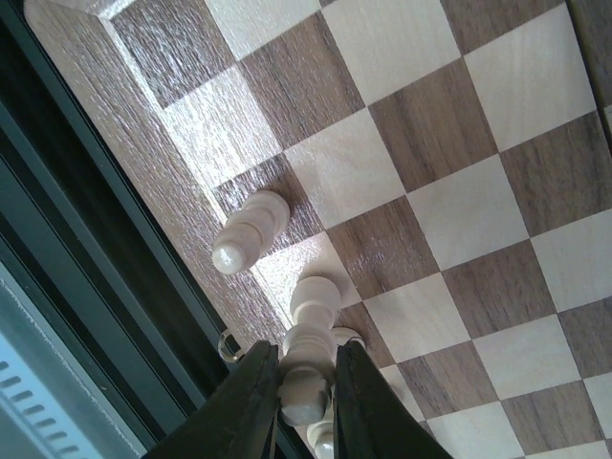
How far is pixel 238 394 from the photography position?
62 mm

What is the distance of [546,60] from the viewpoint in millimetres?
103

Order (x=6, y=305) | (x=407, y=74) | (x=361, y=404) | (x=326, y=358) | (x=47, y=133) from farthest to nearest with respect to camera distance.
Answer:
(x=6, y=305) > (x=47, y=133) > (x=407, y=74) > (x=326, y=358) > (x=361, y=404)

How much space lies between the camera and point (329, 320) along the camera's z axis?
0.375ft

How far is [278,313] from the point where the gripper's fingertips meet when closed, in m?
0.052

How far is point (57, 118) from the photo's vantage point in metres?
0.177

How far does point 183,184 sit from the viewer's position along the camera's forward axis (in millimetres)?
133

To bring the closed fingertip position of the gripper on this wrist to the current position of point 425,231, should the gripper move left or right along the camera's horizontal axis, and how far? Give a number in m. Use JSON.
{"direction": "right", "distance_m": 0.039}

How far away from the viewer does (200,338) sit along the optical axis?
20.8 centimetres

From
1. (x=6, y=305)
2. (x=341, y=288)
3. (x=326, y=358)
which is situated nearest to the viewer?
(x=326, y=358)

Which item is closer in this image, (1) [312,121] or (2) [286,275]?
(1) [312,121]

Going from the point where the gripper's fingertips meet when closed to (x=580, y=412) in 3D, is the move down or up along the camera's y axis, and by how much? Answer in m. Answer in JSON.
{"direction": "down", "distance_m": 0.036}

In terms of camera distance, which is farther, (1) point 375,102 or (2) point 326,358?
(1) point 375,102

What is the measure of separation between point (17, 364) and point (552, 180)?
277mm

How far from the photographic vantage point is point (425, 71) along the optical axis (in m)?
0.109

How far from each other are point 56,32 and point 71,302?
0.132 m

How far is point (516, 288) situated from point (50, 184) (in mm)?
200

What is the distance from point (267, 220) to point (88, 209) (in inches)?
4.59

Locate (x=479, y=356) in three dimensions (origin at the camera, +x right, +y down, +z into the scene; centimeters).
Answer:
(6.5, 4.8, 13.9)

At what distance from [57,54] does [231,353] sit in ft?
0.435

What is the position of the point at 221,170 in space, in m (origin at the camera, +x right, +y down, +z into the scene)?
(-0.029, -0.020, 0.129)

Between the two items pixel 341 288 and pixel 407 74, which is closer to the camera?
pixel 407 74

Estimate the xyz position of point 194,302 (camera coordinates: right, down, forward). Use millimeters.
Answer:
(-62, 41, 206)

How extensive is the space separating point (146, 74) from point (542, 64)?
12.0 centimetres

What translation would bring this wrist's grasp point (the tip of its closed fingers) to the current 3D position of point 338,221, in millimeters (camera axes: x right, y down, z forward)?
(10, -36, 34)

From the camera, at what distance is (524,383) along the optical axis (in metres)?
0.140

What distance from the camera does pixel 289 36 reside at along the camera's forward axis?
0.111 meters
